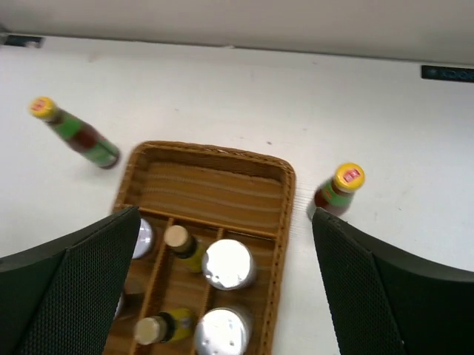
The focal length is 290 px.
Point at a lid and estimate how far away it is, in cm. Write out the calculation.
Pixel: (349, 177)
Opposite edges: (335, 176), (364, 176)
Size in pixels = 364 - 335 = 29 px
Real size ≈ 3.3 cm
Depth = focal length * real size / size in pixels = 290 * 3.3 / 29 = 33.0 cm
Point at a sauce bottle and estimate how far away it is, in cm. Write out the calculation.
Pixel: (78, 133)
Opposite edges: (31, 104), (117, 161)
Size in pixels = sqrt((117 - 31)^2 + (161 - 104)^2) = 103 px
Real size ≈ 18.2 cm
Depth = focal length * real size / size in pixels = 290 * 18.2 / 103 = 51.2 cm
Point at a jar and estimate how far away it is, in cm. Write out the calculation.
Pixel: (229, 269)
Opposite edges: (202, 264), (255, 264)
Size in pixels = 255 - 202 = 53 px
Real size ≈ 6.4 cm
Depth = focal length * real size / size in pixels = 290 * 6.4 / 53 = 35.0 cm
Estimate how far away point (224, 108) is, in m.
0.59
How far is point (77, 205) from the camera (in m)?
0.56
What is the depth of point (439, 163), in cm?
50.8
